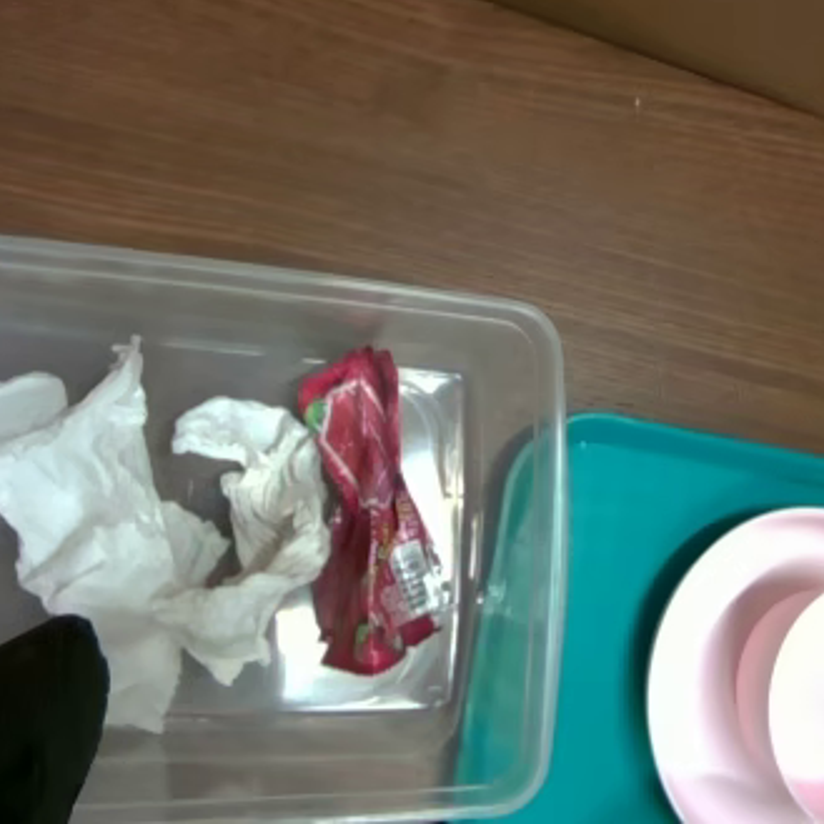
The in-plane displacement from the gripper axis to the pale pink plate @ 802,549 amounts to 162 mm right and 199 mm down.
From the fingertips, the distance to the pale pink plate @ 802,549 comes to 376 mm.
